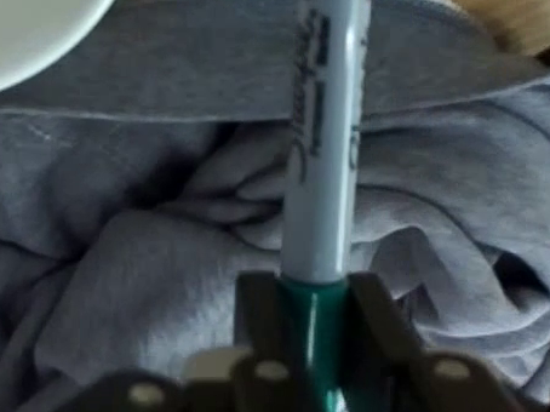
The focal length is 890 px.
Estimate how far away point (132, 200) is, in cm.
35.8
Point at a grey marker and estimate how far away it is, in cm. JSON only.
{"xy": [308, 253], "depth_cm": 15.5}
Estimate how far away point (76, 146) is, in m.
0.324
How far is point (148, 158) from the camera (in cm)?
34.1
